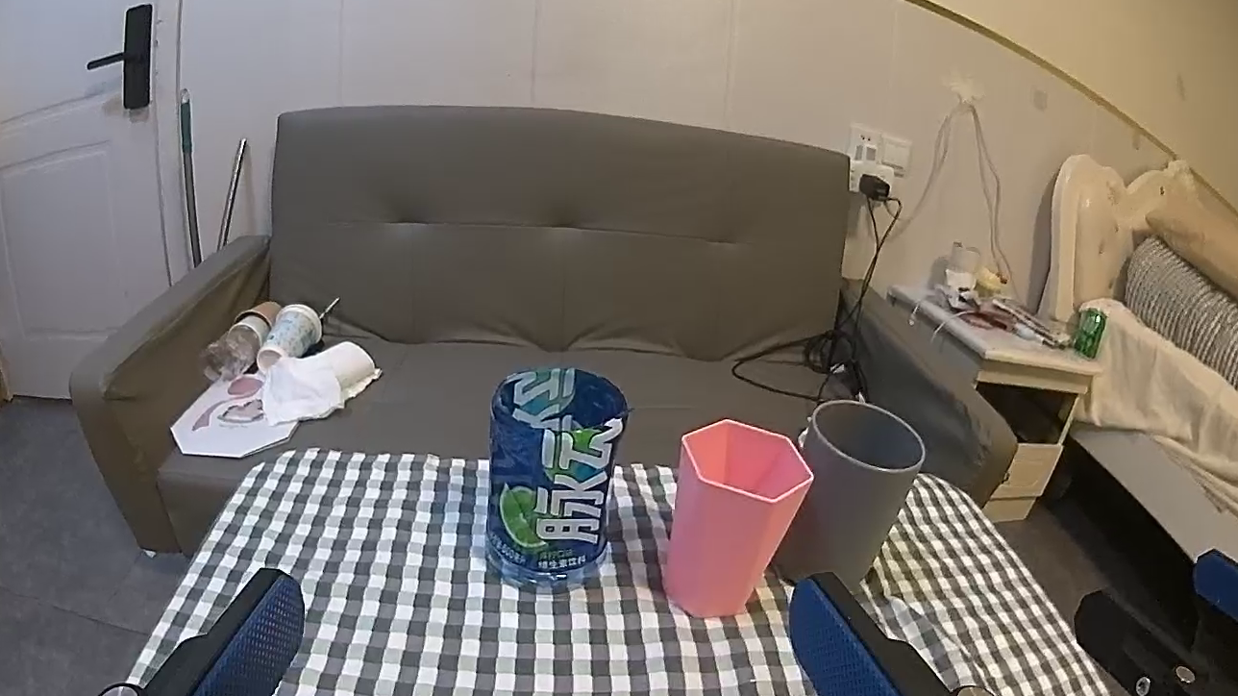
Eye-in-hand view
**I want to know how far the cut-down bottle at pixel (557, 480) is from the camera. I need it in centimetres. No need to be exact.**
28 centimetres

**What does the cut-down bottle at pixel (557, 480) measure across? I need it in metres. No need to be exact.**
0.06 metres

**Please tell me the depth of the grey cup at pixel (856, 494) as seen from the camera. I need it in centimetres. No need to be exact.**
28 centimetres

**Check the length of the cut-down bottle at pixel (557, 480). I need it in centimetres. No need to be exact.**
12 centimetres

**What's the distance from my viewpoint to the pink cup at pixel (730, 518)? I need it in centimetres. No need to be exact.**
27 centimetres

